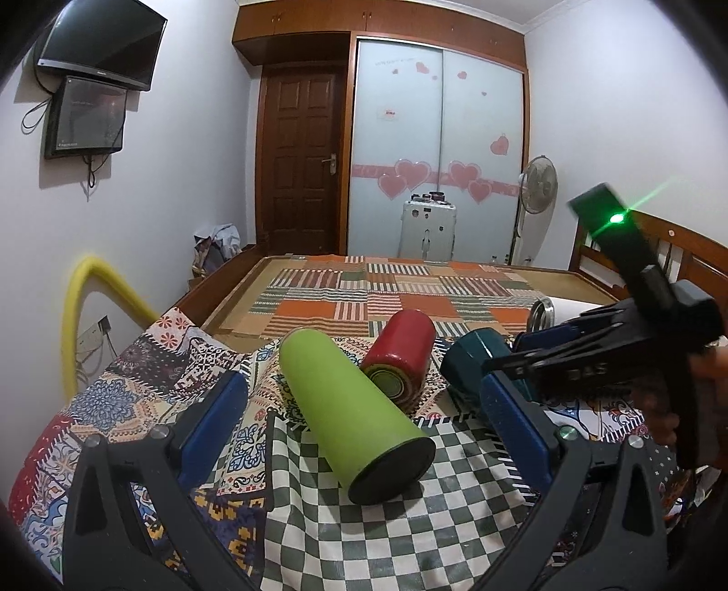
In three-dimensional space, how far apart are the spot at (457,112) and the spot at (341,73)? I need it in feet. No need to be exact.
4 feet
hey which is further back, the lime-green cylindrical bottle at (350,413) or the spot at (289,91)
the spot at (289,91)
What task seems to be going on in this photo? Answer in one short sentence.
Someone seems to be using hand-held grippers to handle cylindrical containers lying on patterned cloth.
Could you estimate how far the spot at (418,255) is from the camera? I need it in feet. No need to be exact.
6 feet
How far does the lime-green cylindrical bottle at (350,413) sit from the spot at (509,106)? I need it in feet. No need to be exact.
9 feet
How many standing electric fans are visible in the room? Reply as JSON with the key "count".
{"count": 1}
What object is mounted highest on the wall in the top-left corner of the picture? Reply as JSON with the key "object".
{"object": "flat-screen television"}
